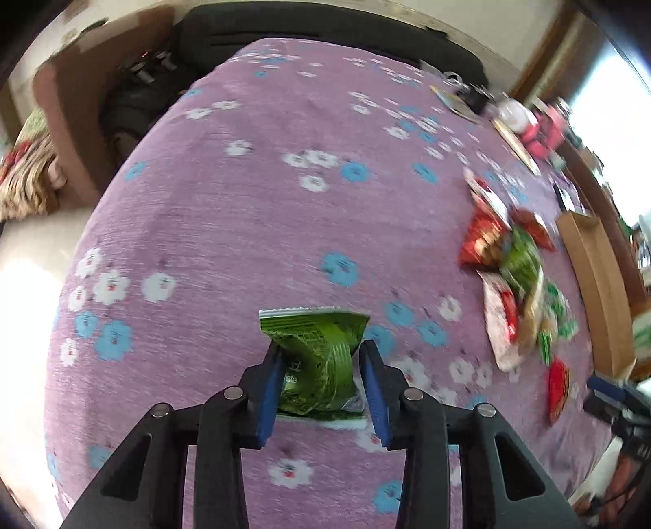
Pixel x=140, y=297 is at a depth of 12 cm.
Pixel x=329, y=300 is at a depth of 14 cm.
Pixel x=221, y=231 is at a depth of 15 cm.
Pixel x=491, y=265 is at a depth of 17 cm.
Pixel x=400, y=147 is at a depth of 23 cm.
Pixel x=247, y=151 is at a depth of 18 cm.
